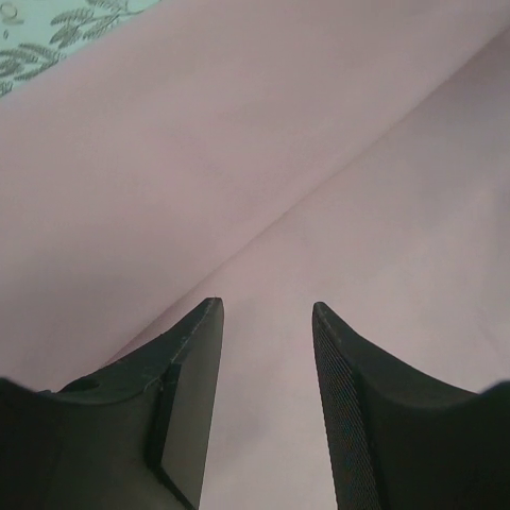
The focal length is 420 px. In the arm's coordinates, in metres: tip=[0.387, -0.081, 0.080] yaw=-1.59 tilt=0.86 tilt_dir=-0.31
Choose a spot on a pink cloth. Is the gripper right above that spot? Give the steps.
Pink cloth: at (400, 164)
Going straight down, the gripper lands at: (225, 286)
Gap right in the image ≈ 0.100 m
Gap up in the image ≈ 0.066 m
Image right, in the arm's axes = (cos(yaw), sin(yaw)) = (cos(-1.59), sin(-1.59)) = (-0.019, -1.000)
Image up, in the arm's axes = (-sin(yaw), cos(yaw)) = (1.000, -0.019)
Move = gap right × image right + gap up × image up = 0.100 × (-0.019, -1.000) + 0.066 × (1.000, -0.019) = (0.064, -0.101) m
Target = tip + move = (0.387, -0.081) + (0.064, -0.101) = (0.451, -0.182) m
Length of the move = √(0.064² + (-0.101)²) = 0.120 m
Lined up (within 0.02 m)? 0.120 ≥ 0.02, so no
